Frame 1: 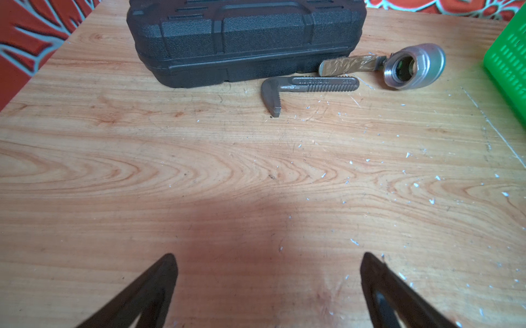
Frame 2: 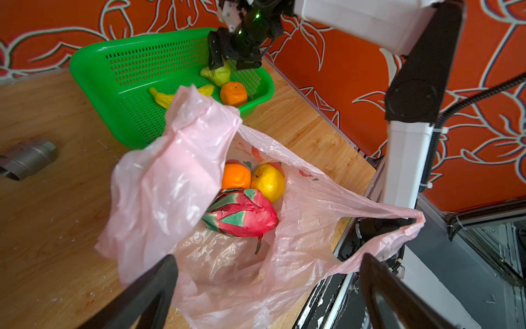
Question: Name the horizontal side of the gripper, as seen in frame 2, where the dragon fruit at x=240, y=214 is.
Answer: Left

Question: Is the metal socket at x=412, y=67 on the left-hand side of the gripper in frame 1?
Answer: Nope

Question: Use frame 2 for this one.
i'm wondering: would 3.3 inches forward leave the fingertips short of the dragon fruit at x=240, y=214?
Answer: Yep

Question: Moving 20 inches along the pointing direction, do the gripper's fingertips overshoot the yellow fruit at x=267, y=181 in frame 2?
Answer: Yep

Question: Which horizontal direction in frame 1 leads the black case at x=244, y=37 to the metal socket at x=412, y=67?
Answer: Right

